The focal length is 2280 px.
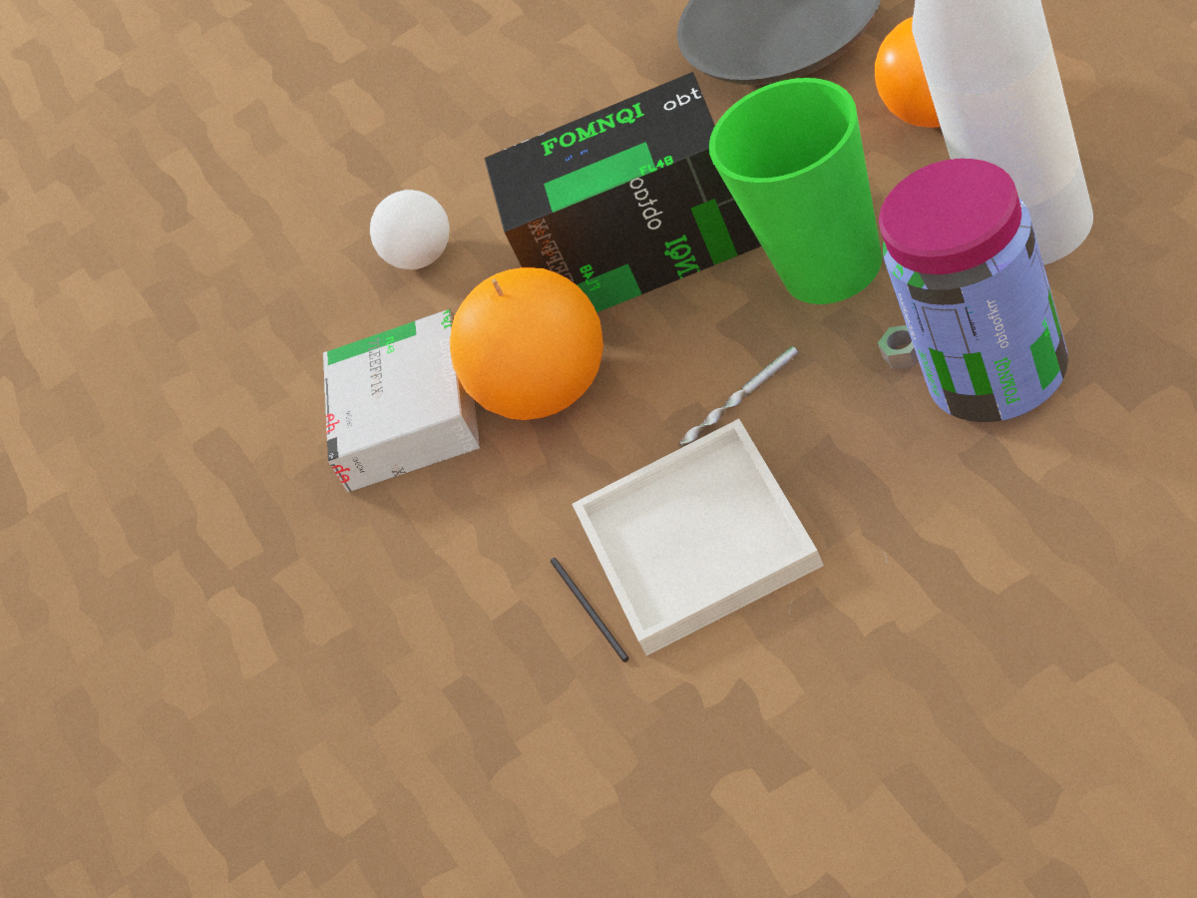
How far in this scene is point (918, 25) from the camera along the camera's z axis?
105.3 centimetres

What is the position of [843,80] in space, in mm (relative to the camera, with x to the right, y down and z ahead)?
(137, -207, 1279)

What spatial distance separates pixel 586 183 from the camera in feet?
3.848

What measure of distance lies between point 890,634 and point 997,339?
0.141m

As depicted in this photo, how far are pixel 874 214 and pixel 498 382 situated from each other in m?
0.208

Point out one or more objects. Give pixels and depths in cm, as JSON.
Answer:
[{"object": "bowl", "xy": [769, 36], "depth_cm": 132.2}, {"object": "box", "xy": [396, 403], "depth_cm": 118.4}]

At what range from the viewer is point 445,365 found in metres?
1.191

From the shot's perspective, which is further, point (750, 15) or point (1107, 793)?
point (750, 15)

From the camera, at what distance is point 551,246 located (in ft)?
3.879

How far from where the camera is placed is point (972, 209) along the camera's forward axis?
1.005 meters

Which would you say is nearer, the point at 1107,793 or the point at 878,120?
the point at 1107,793

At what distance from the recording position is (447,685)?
1.080m

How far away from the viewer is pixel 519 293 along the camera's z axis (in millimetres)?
1138

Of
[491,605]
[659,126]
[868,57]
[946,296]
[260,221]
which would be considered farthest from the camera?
[260,221]

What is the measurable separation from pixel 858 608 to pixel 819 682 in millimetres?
42

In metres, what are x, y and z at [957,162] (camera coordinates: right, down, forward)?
(0.162, -0.129, 1.028)

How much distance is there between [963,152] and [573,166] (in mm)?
210

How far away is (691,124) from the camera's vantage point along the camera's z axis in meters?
1.176
